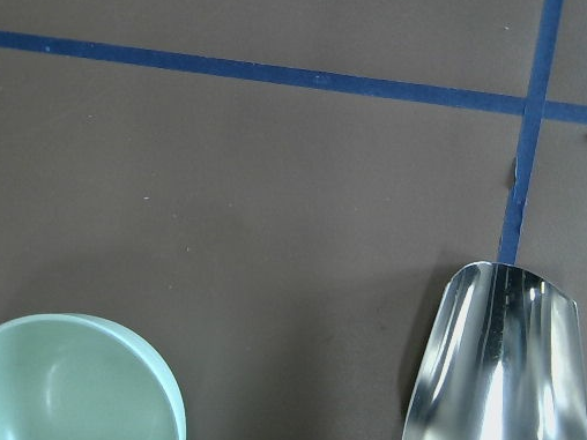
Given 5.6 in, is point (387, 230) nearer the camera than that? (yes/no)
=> No
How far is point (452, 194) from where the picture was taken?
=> 12.0 in
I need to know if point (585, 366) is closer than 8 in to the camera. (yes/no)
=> No
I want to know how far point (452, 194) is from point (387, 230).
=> 1.7 in
